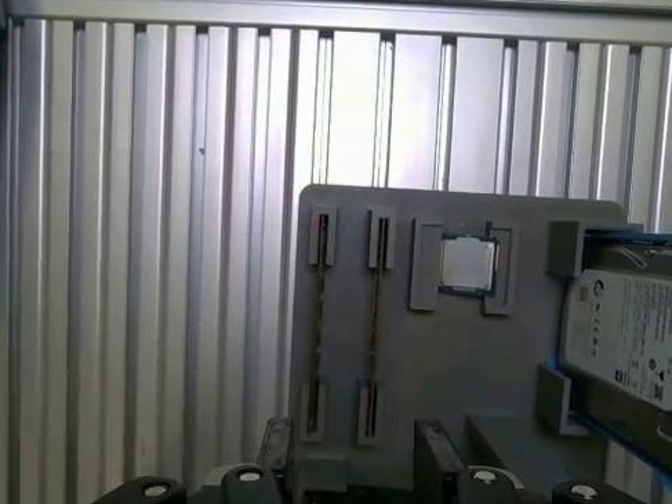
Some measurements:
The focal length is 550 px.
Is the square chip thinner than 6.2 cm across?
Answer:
Yes.
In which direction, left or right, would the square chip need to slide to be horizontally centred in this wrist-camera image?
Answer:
left
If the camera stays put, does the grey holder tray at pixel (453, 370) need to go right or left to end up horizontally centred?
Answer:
left
